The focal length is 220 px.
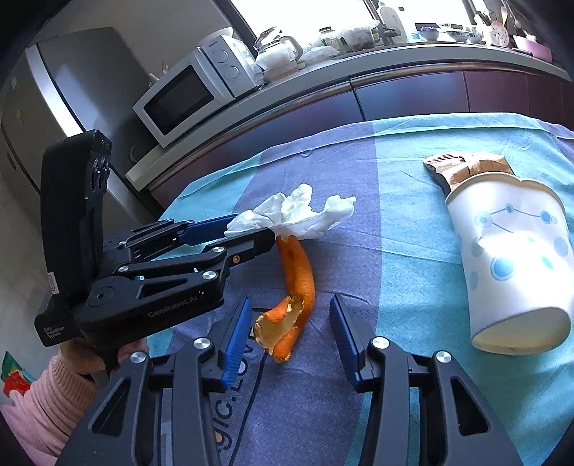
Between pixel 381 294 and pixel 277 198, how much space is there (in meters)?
0.10

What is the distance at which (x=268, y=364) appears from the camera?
121 millimetres

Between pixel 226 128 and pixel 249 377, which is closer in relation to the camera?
pixel 249 377

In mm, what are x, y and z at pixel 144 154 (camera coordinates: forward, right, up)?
(683, -575, 377)

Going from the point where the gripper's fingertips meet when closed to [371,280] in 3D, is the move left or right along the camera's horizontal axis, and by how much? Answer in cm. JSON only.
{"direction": "right", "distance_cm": 4.9}

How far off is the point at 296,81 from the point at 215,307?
1.706 feet

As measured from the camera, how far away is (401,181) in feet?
0.54

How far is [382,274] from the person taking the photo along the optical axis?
0.13 meters

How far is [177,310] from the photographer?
0.297 feet

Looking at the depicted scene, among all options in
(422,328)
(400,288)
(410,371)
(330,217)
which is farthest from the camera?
(330,217)

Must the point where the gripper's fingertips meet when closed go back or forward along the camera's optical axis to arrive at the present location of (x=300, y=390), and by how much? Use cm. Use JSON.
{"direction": "back", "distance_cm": 2.7}

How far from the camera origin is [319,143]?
263 mm

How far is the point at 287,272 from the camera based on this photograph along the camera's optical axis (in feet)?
0.47

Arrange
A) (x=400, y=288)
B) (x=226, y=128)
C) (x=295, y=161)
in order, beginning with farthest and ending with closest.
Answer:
1. (x=226, y=128)
2. (x=295, y=161)
3. (x=400, y=288)

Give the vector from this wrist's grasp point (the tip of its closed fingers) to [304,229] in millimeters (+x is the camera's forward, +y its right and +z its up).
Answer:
(20, 9, 49)

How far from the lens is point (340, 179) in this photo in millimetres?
203

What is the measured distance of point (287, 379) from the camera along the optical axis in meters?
0.11

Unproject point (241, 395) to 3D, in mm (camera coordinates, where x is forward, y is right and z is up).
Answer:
(113, -29, -91)

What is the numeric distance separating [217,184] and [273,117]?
273 millimetres

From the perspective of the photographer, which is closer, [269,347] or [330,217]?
[269,347]

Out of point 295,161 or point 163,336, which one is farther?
point 295,161

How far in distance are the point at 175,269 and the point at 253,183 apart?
19.9 cm

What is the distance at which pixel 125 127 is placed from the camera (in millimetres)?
599

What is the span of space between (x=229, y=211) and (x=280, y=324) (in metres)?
0.18

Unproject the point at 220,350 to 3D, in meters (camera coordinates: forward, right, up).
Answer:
(0.077, -0.027, -0.040)

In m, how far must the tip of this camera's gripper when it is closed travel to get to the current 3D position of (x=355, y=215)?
0.09

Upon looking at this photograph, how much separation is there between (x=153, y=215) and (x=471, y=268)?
2.862 ft
